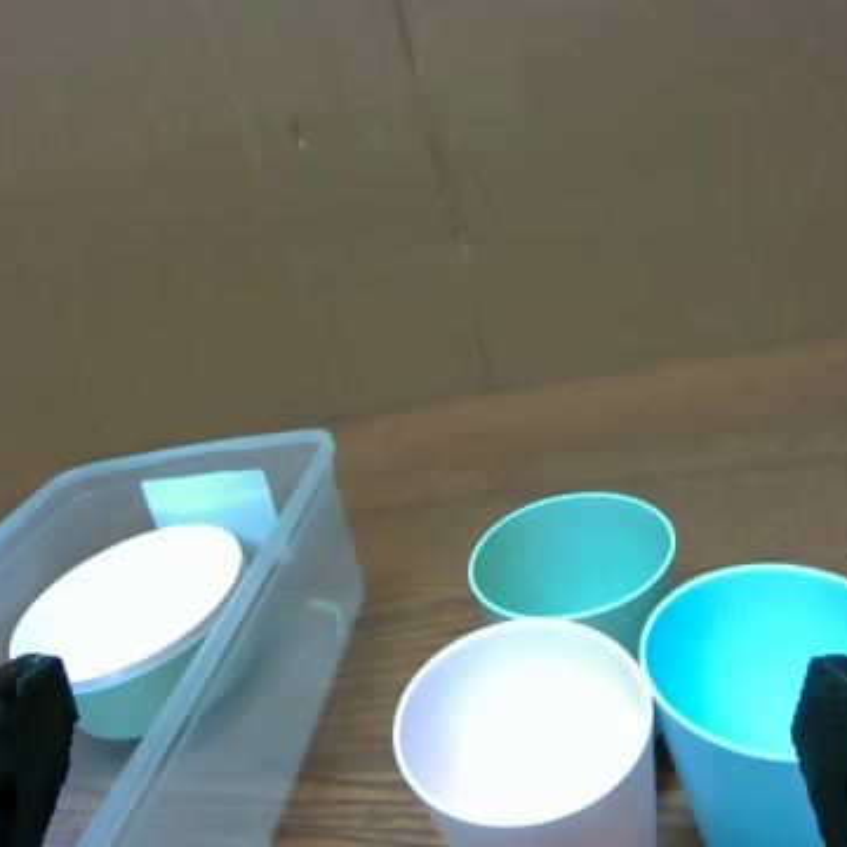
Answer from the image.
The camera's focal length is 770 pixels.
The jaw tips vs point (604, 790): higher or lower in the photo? Higher
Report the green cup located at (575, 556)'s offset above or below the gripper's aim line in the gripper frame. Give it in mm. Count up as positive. -117
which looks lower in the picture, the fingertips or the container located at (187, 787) The container located at (187, 787)
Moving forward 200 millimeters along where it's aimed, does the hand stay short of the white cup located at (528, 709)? No
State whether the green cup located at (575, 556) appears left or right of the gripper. right
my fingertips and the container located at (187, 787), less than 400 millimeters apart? Yes
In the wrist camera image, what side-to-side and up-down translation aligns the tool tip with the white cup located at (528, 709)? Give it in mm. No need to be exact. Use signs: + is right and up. [32, -109]
